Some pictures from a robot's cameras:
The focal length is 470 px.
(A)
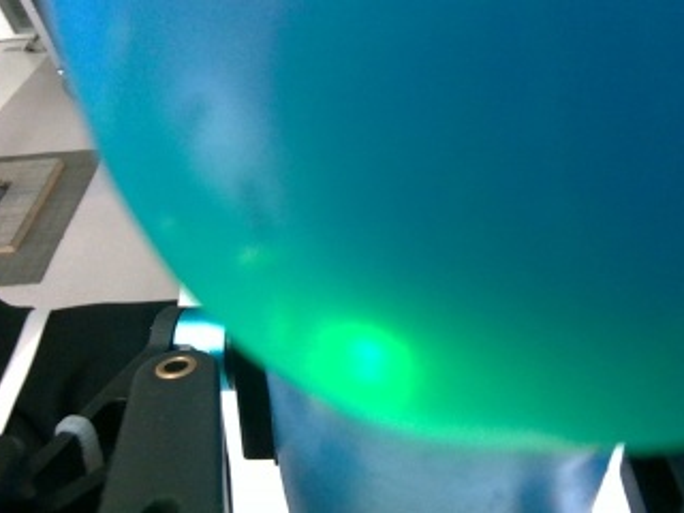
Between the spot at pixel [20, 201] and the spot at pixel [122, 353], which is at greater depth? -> Looks like the spot at pixel [20, 201].
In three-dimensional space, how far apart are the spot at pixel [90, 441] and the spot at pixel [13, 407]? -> Approximately 312 millimetres.
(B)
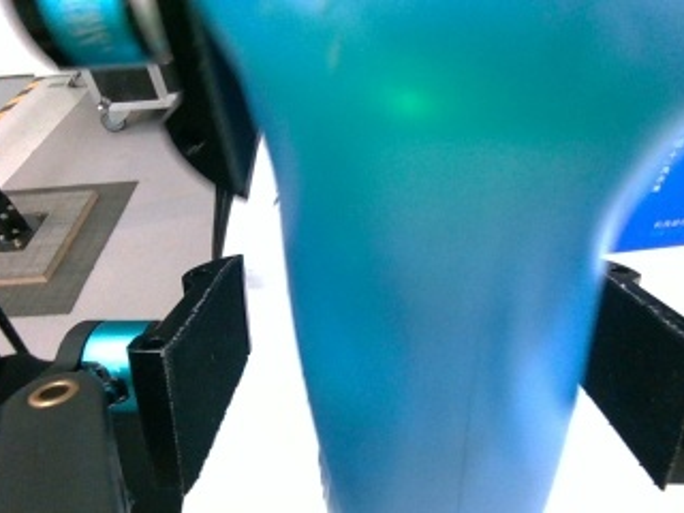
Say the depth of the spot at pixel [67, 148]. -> The spot at pixel [67, 148] sits about 2474 millimetres away.
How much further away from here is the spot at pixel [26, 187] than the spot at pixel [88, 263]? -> Close to 469 millimetres.
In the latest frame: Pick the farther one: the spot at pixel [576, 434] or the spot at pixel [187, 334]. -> The spot at pixel [576, 434], it's more distant.
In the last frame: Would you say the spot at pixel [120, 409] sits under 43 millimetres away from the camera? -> nope
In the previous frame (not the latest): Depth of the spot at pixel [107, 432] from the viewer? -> About 79 millimetres from the camera.
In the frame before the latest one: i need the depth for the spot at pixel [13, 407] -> About 316 millimetres from the camera.
